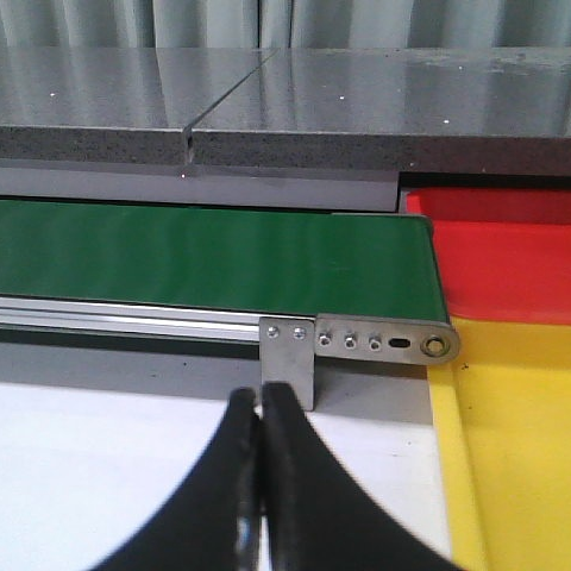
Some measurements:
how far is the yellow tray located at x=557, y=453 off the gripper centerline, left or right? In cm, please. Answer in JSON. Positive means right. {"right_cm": 16}
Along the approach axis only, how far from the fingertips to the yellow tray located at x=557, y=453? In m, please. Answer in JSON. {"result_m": 0.18}
